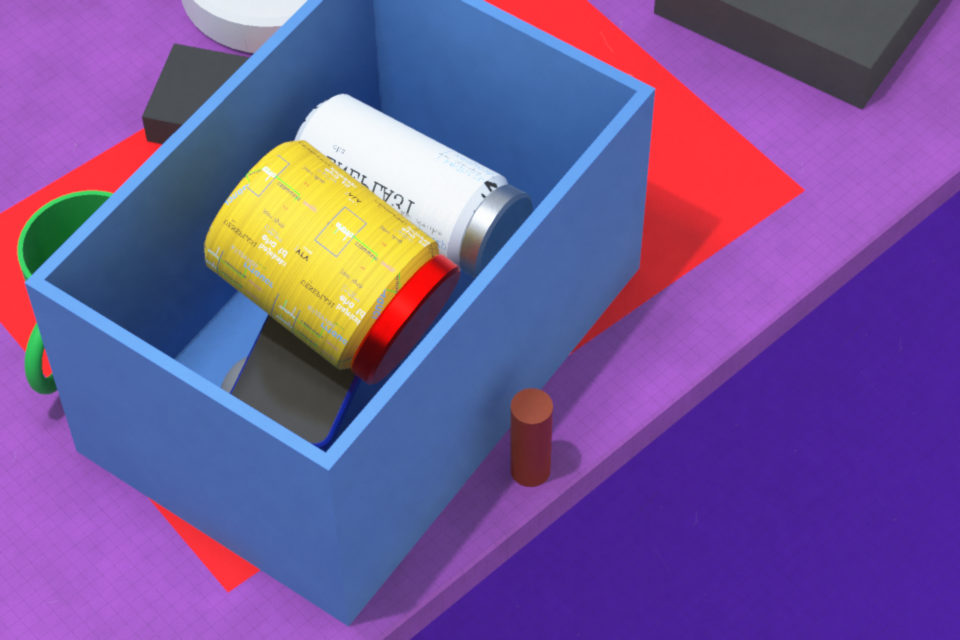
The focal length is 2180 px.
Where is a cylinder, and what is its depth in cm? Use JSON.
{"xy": [531, 437], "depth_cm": 122.0}
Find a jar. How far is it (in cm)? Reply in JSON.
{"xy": [330, 260], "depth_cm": 115.2}
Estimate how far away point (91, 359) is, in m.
1.162
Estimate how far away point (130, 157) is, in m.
1.407
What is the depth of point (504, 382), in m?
1.239
